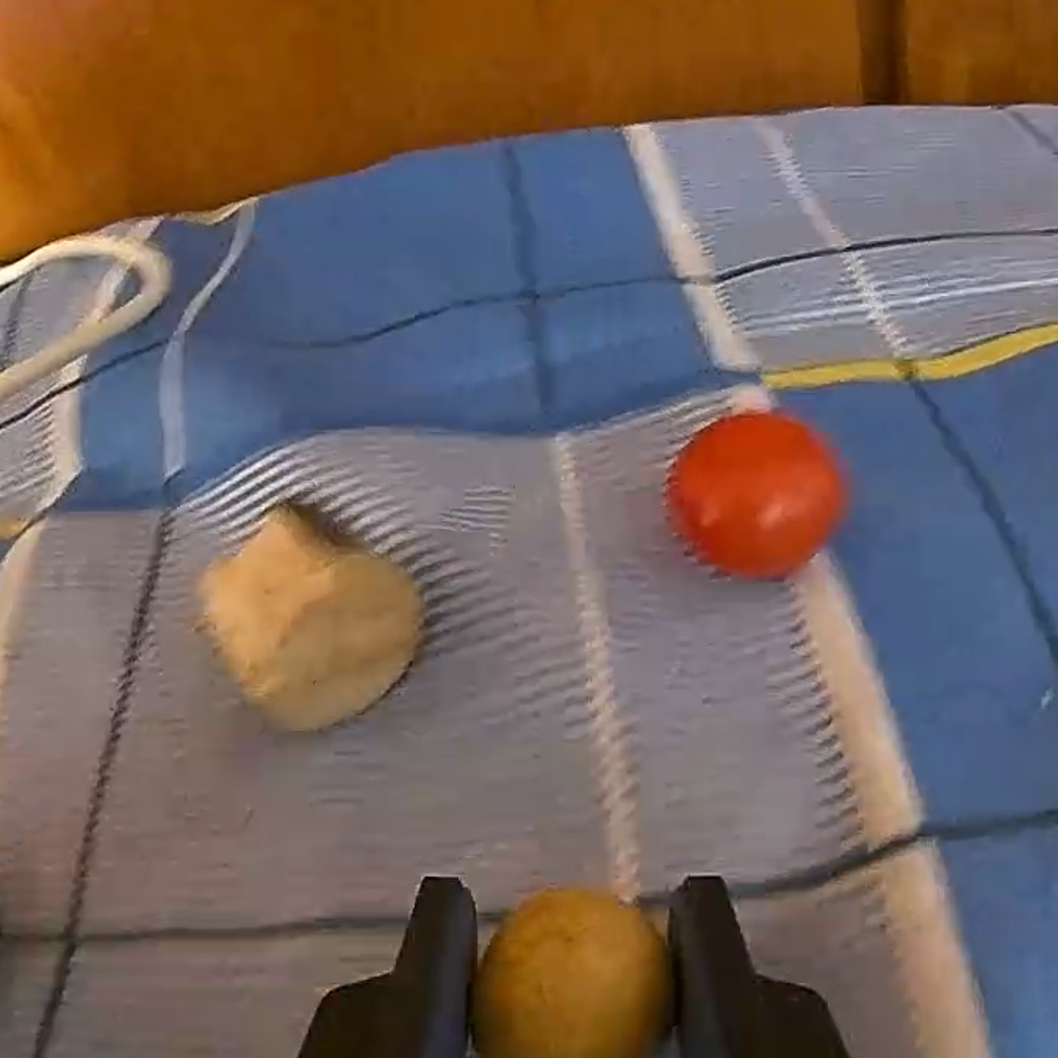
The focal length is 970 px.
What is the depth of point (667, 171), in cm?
25.5
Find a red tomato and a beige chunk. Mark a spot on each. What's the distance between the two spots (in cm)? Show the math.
Red tomato: at (756, 496), depth ≈ 15.0 cm
Beige chunk: at (310, 637), depth ≈ 14.5 cm
Difference in the image plane ≈ 7.3 cm
Depth difference = 15.0 - 14.5 = 0.5 cm
Total distance = √(difference in the image plane² + depth difference²) = √(7.3² + 0.5²) = 7.3 cm
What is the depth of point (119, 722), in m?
0.169
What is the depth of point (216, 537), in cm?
19.3
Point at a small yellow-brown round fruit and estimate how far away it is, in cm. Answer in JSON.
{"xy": [572, 1021], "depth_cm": 10.0}
